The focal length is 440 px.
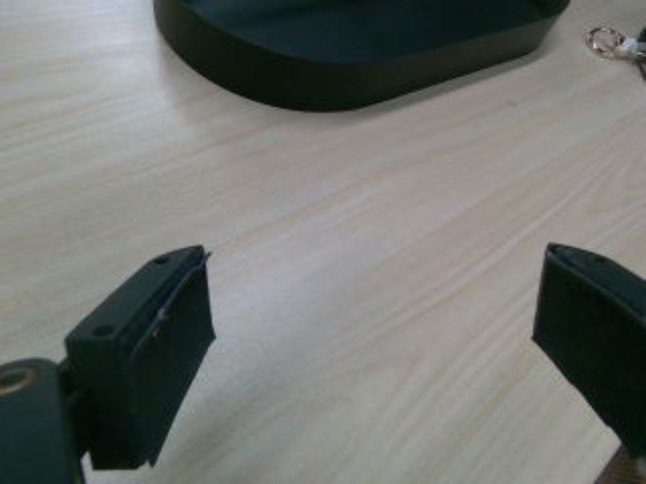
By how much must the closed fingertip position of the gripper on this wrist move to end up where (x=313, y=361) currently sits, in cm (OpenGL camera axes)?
(-1.5, -3.4, -3.8)

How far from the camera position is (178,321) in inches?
3.24

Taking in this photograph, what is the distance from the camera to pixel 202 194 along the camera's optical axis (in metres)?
0.177

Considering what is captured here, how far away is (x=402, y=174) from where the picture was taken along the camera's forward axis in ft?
0.688

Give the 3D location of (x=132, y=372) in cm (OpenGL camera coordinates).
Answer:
(-2.9, -2.0, -6.6)

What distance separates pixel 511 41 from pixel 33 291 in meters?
0.285

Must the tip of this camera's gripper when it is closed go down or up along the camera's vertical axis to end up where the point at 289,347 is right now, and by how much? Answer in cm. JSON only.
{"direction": "down", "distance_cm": 2.9}

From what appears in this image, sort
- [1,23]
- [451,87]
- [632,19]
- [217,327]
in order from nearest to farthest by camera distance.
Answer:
[217,327]
[1,23]
[451,87]
[632,19]

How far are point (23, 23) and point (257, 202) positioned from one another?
0.464 feet

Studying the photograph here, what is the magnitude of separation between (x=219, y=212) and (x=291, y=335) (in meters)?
0.057

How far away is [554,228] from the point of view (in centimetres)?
21.4

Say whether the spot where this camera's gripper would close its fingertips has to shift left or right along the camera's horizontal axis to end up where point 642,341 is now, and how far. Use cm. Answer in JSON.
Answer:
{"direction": "right", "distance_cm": 3.8}

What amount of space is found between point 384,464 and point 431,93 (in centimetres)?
19.6

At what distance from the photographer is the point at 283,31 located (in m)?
0.245

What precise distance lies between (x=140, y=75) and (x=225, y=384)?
147mm

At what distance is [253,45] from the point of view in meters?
0.188

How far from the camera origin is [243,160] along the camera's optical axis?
19.1 cm

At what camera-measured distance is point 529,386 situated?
0.544ft

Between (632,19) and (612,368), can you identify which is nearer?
(612,368)

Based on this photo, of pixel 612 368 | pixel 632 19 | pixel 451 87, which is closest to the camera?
pixel 612 368

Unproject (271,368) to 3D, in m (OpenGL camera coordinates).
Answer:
(-0.017, -0.042, -0.147)

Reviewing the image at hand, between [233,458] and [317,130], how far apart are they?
14.6cm

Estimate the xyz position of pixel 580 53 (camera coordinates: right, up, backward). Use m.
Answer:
(0.193, 0.141, -0.322)

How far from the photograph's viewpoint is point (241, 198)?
7.09 inches

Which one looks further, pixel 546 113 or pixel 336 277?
pixel 546 113

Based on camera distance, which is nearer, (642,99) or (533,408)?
(533,408)

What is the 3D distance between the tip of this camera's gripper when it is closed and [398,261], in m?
0.071
